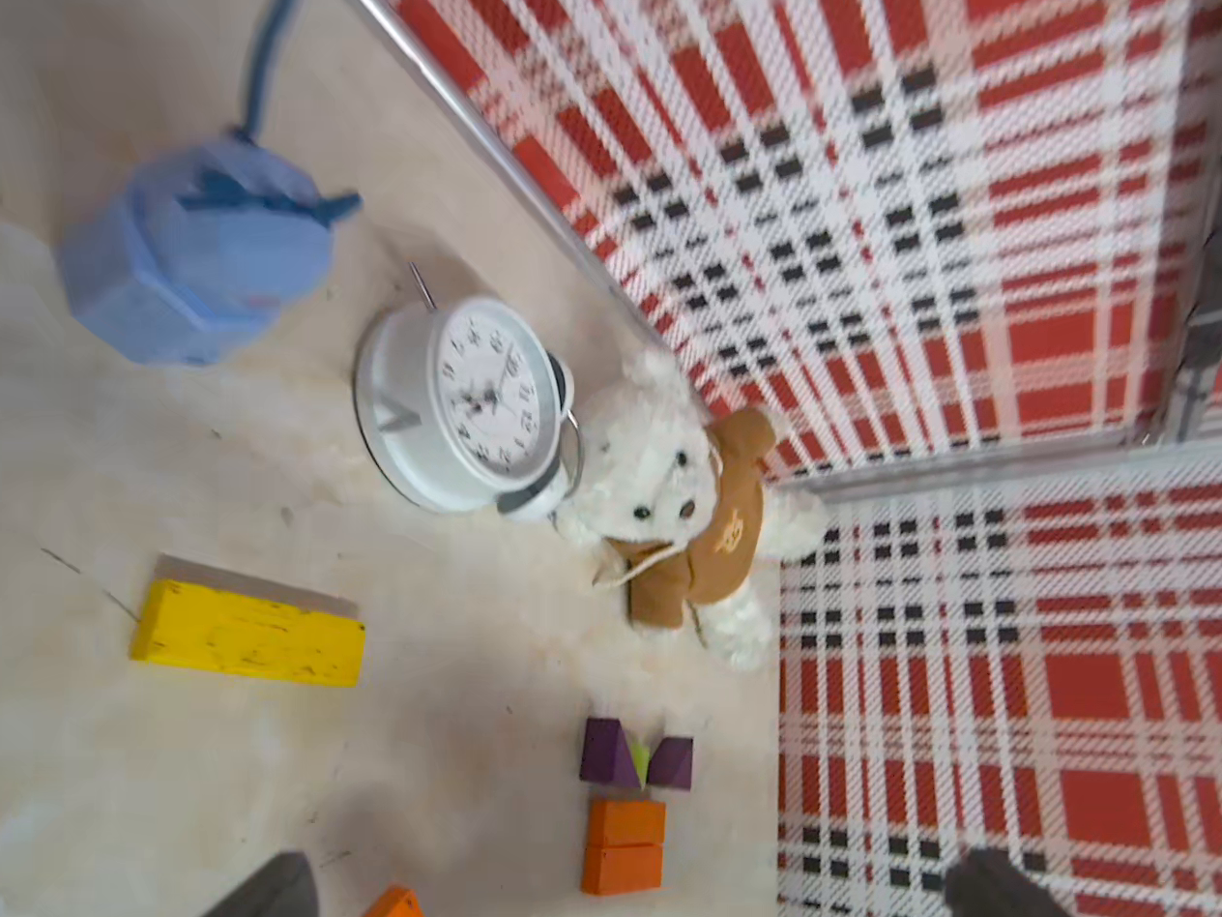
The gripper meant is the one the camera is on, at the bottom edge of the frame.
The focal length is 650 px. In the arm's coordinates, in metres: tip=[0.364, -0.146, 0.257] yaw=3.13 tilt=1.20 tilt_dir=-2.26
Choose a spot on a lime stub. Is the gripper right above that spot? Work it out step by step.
Lime stub: at (640, 762)
Going straight down, the gripper lands at: (15, 826)
Error right in the picture ≈ 0.372 m
Error up in the picture ≈ 0.022 m
Picture right, in the arm's axes = (cos(yaw), sin(yaw)) = (cos(3.13), sin(3.13)) = (-1.000, 0.012)
Picture up, in the arm's axes = (-sin(yaw), cos(yaw)) = (-0.012, -1.000)
Move = error right × picture right + error up × picture up = 0.372 × (-1.000, 0.012) + 0.022 × (-0.012, -1.000) = (-0.372, -0.018) m
Target = tip + move = (0.364, -0.146) + (-0.372, -0.018) = (-0.008, -0.164) m
Length of the move = √((-0.372)² + (-0.018)²) = 0.372 m
Lined up (within 0.02 m)? 0.372 ≥ 0.02, so no
